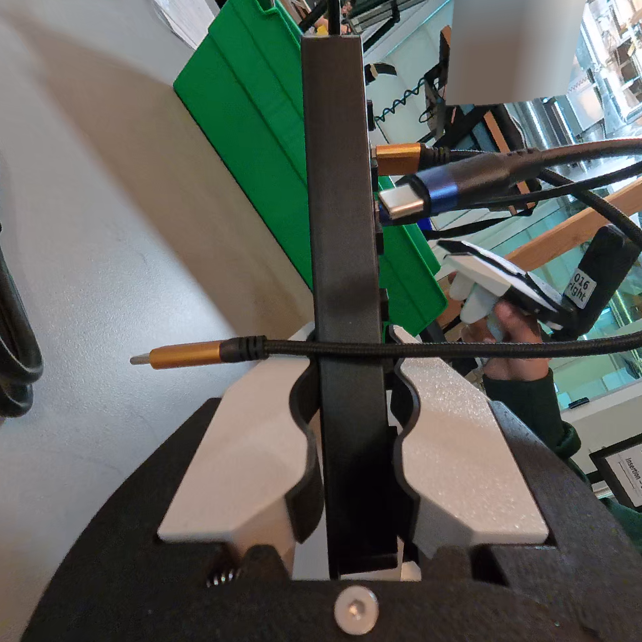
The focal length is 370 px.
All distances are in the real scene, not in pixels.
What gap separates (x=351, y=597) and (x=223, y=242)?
0.245 m

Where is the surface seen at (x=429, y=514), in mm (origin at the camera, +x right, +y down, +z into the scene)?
(20, 36, 63)

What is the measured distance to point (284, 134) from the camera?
1.020 ft

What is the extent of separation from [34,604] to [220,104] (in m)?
0.332

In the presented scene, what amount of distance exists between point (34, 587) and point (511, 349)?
5.42 inches

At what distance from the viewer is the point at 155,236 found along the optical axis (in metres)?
0.212

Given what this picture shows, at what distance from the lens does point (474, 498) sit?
0.208 ft

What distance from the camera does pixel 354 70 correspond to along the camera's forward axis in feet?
0.401

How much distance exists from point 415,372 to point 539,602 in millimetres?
62

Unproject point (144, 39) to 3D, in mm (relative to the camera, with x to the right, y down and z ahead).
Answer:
(-137, -222, 339)

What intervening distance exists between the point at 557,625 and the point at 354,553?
64 millimetres

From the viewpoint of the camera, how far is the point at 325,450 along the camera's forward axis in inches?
4.01

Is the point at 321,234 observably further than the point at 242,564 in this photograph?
Yes

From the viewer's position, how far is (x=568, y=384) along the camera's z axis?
386.4 centimetres

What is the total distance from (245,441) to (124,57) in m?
0.318

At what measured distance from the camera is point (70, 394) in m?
0.130

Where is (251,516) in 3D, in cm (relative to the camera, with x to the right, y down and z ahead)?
(-1.2, 3.5, 6.4)

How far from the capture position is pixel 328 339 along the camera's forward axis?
107 mm

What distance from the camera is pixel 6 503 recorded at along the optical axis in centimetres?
10.1
